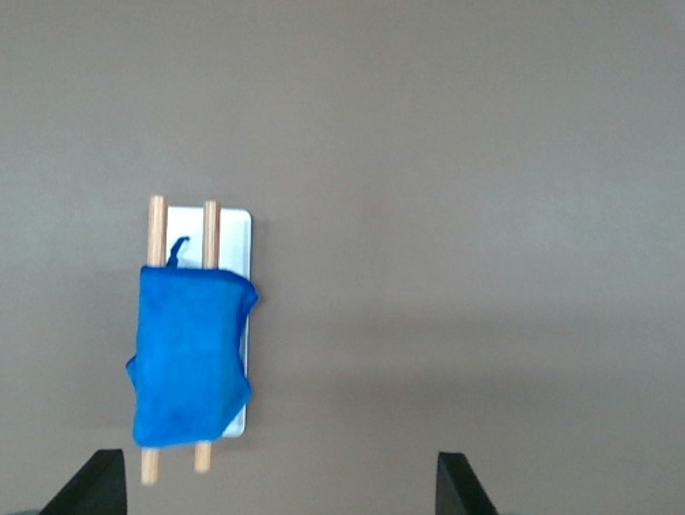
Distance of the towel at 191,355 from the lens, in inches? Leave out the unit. 17.5
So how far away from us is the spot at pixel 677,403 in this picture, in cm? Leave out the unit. 62.0
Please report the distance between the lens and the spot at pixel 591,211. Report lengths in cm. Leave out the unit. 61.0
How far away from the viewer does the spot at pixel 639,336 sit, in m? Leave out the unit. 0.615
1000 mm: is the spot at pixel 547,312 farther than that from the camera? no
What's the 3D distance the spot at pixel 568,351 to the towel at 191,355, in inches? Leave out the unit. 16.4
